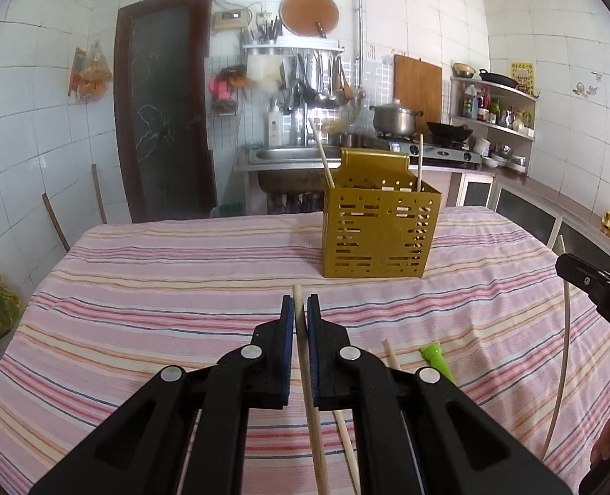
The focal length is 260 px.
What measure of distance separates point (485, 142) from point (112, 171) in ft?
9.066

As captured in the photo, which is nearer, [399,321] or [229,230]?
[399,321]

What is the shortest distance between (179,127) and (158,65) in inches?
18.03

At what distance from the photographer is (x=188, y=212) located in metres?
1.609

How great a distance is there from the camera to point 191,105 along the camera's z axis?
1.269m

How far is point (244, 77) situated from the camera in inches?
45.47

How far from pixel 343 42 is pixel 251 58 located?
617 mm

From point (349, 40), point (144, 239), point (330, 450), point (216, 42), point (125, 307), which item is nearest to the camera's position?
point (330, 450)

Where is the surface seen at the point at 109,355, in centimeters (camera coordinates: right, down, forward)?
(-21.2, 12.0, 20.1)

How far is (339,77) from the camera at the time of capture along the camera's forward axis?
4.268 ft

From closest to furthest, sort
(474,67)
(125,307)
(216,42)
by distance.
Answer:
(125,307) < (216,42) < (474,67)

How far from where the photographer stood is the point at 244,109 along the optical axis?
4.389ft

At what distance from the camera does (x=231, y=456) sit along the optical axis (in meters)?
0.040

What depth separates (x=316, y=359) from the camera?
0.076 metres

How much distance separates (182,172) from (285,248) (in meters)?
1.386

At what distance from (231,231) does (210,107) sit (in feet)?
4.044

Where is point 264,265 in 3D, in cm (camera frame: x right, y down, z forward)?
(-5.8, 2.6, 36.9)

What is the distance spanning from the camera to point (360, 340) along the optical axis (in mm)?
255

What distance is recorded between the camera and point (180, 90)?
1.204 metres

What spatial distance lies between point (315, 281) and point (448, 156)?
4.244 feet

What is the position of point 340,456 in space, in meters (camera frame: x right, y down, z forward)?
(0.029, 0.162, 0.147)

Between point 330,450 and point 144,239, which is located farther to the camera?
point 144,239

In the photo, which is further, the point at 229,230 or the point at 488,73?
the point at 488,73
